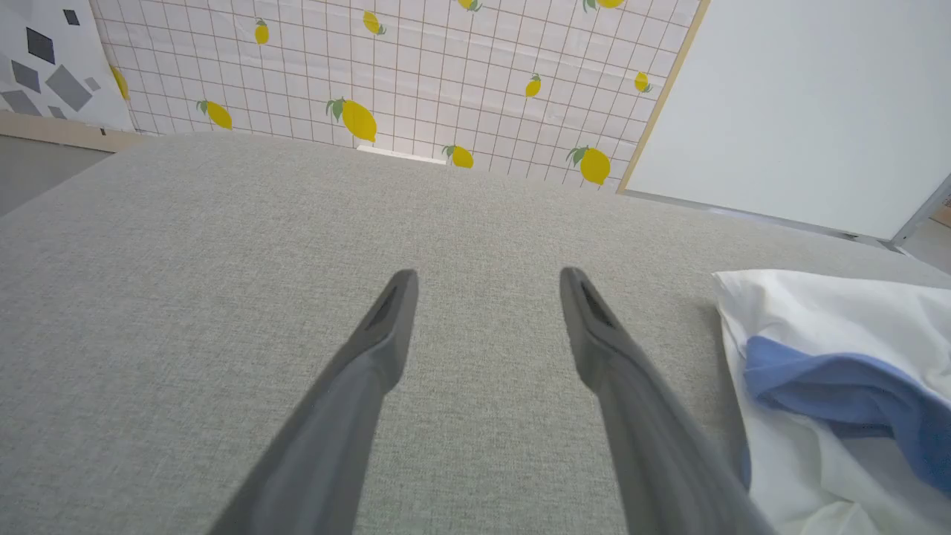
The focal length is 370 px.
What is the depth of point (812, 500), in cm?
17.0
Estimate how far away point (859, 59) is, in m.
0.896
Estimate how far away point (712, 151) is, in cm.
106.8
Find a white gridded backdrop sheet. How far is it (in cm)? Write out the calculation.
Pixel: (446, 74)
Opposite edges: (130, 93), (659, 93)
Apparent size = 659 − 130 = 529 px
Physical size ≈ 125.8 cm
Depth = focal length × physical size / apparent size = 370 × 125.8 / 529 = 88.0 cm
